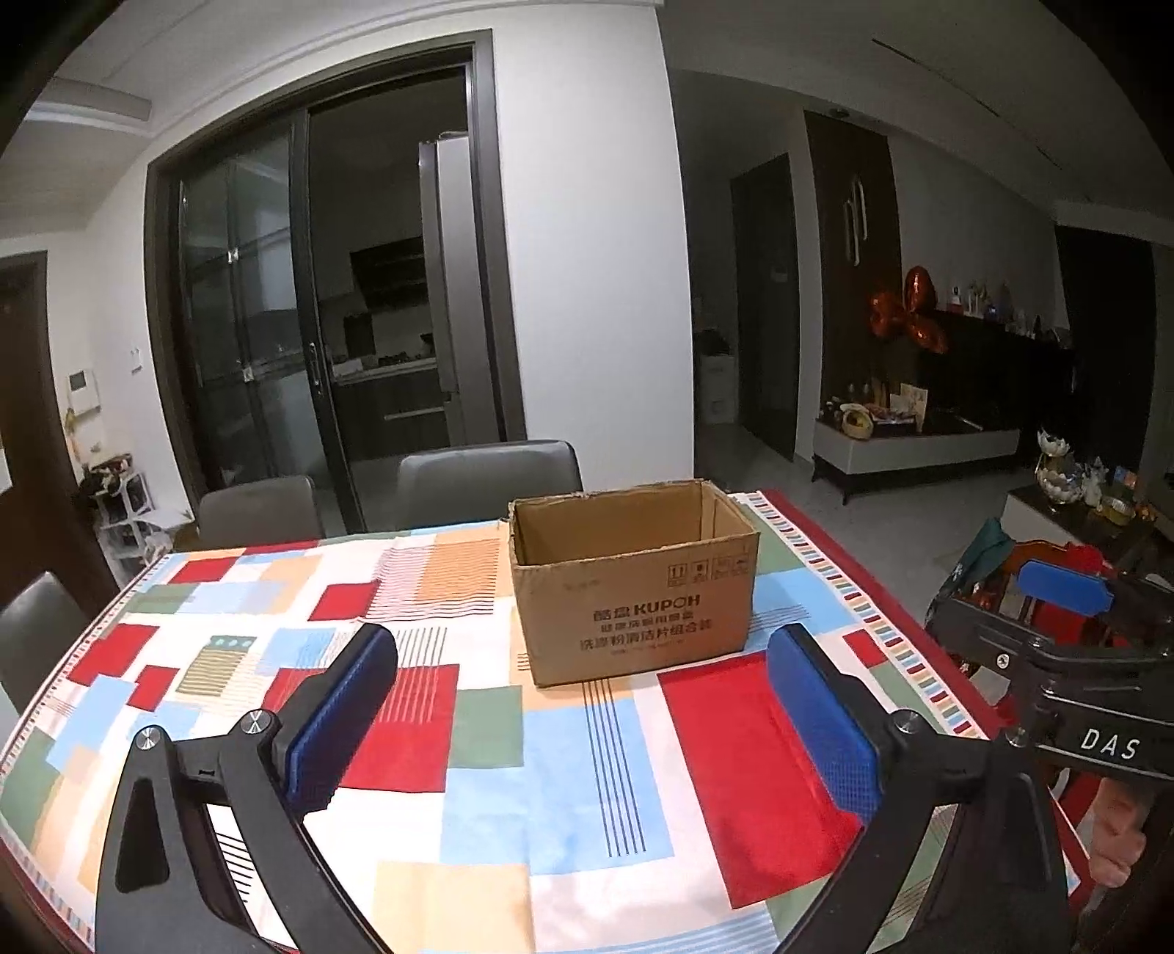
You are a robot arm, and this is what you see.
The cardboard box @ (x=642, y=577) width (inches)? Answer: 8.9 in
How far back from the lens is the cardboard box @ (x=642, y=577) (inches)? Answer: 15.6 in
